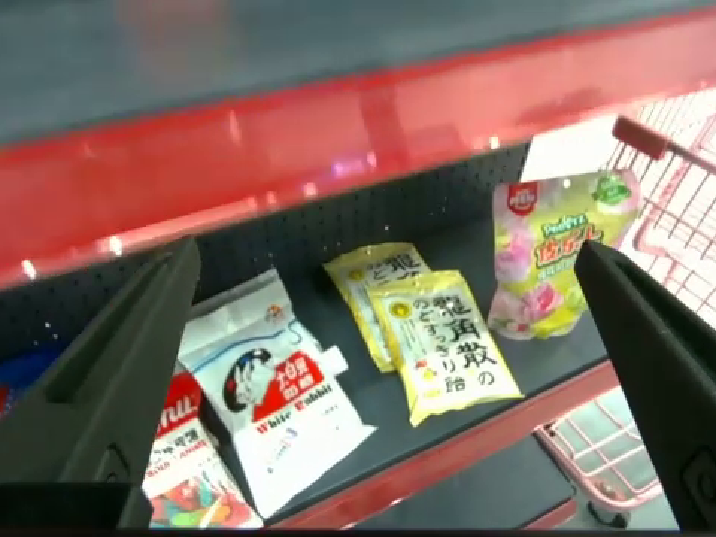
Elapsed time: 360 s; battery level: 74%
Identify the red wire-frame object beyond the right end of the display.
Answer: It is a shopping cart.
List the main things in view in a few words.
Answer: Snack and candy bags, shelves, shopping cart, gripper fingers
Need depth of the white bag seen at 273,396 from the camera. I need it in inches. Answer in a sentence.
Answer: The z-distance from the camera to the white bag seen at 273,396 is 20.0 inches.
Guess how far point 269,139 is from the lens. I need it in inches. Tell me briefly.
Answer: Along the camera's viewing axis, point 269,139 is 7.0 inches out.
Now determine: point 339,182 or the pink-green pouch seen at 549,254, which is farther from the camera? Answer in a sentence.
Answer: Comparing how far point 339,182 and the pink-green pouch seen at 549,254 are from the camera, the farther is the pink-green pouch seen at 549,254.
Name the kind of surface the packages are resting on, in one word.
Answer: Shelf
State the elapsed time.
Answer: The elapsed time is 360 s.
What's the depth of point 205,452 in this frame in inches? Answer in a sentence.
Answer: The estimated depth of point 205,452 from the camera is 18.4 inches.
